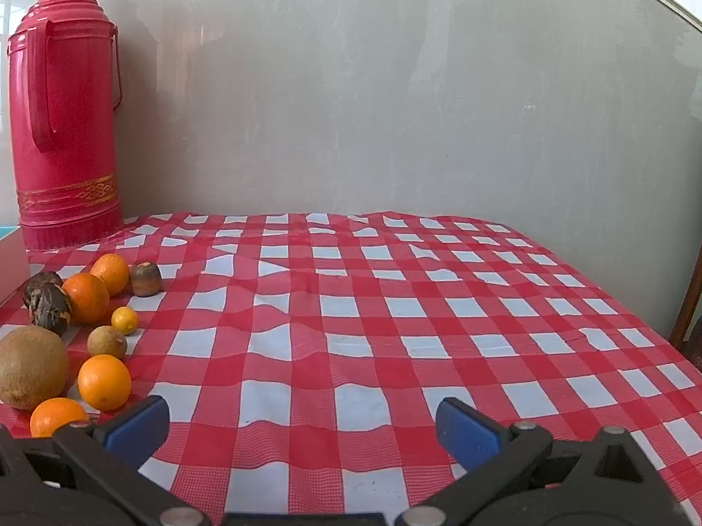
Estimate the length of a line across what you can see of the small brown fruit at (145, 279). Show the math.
True size ≈ 2.9 cm
Edge pixels: (143, 262), (148, 296)
Size in the image = √((148 - 143)² + (296 - 262)²) = 34 px
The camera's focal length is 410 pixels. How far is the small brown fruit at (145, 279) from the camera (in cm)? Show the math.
Depth = focal length · true size / size in the image = 410 · 2.9 / 34 = 35.0 cm
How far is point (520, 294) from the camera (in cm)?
35.7
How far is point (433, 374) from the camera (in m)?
0.250
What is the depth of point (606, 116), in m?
0.517
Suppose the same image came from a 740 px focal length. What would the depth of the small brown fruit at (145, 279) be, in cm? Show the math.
Depth = focal length · true size / size in the image = 740 · 2.9 / 34 = 63.1 cm
